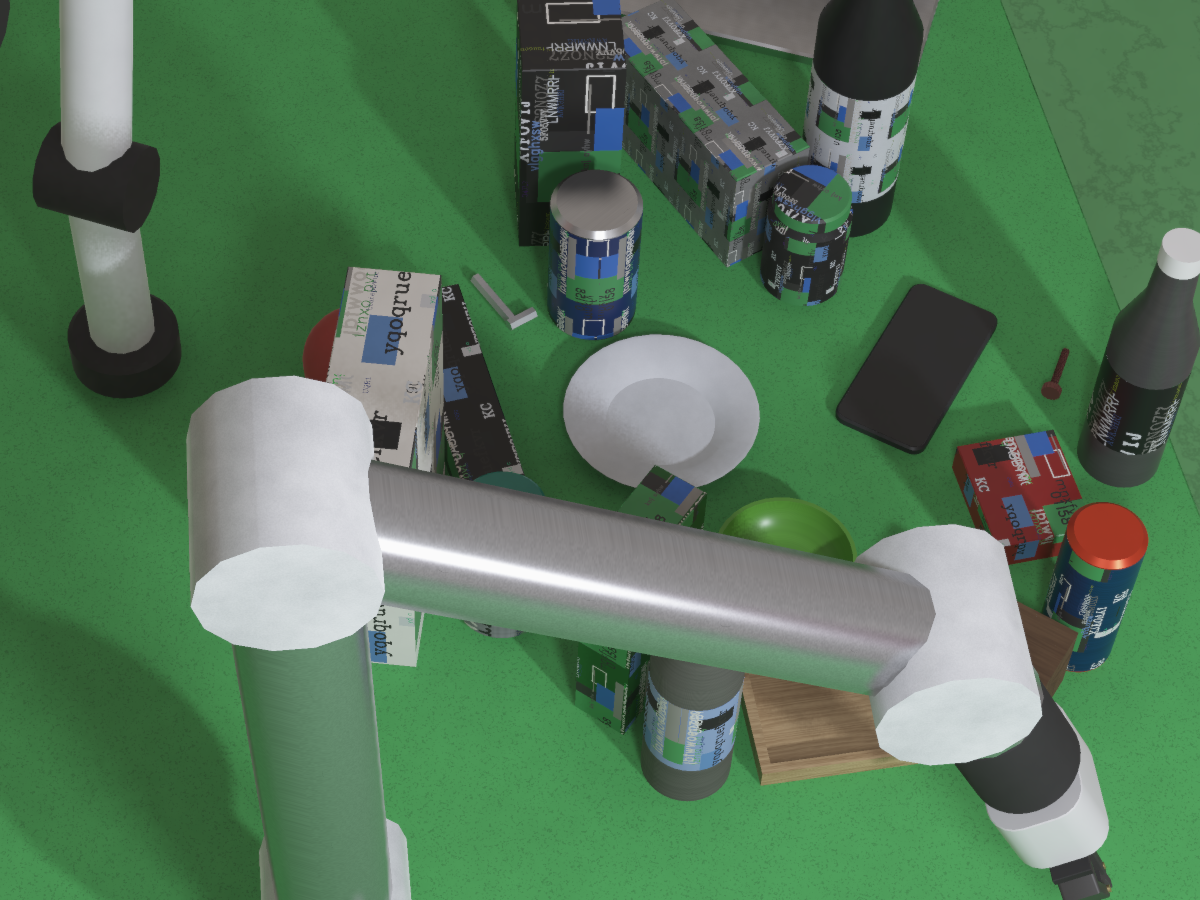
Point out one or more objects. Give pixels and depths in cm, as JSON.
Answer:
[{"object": "can", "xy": [594, 254], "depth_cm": 192.5}, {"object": "box", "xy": [1019, 492], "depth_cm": 190.7}]

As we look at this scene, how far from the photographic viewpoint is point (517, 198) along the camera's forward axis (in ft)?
6.74

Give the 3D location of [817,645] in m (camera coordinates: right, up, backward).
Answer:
(0.110, -0.098, -1.370)

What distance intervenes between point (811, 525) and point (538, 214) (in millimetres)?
327

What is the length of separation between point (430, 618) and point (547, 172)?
1.163ft

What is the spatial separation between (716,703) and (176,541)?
42.9 centimetres

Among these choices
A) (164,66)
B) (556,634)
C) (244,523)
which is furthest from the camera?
(164,66)

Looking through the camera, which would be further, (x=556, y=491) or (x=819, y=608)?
(x=556, y=491)

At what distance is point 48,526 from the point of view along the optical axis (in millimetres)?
1893

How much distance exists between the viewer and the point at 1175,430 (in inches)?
119.51

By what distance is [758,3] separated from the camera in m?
2.21

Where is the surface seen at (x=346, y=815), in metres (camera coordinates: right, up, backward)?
(-0.135, -0.194, -1.446)

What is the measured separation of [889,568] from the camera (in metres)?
1.43

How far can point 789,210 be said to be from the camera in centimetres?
196.1

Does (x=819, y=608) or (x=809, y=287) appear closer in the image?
(x=819, y=608)

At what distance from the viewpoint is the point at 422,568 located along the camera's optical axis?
4.162 ft

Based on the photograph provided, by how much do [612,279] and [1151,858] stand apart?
1.815 feet

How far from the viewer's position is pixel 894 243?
2.08 meters
